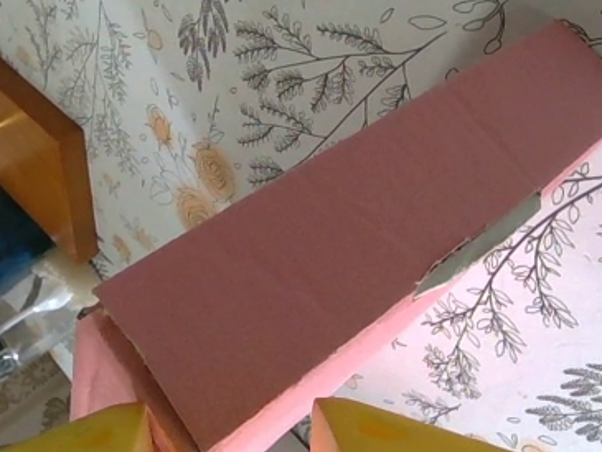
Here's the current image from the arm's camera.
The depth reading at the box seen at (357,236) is 10.7 centimeters.
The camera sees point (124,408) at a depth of 8.5 centimeters.
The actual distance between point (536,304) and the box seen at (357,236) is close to 12.1 centimeters.
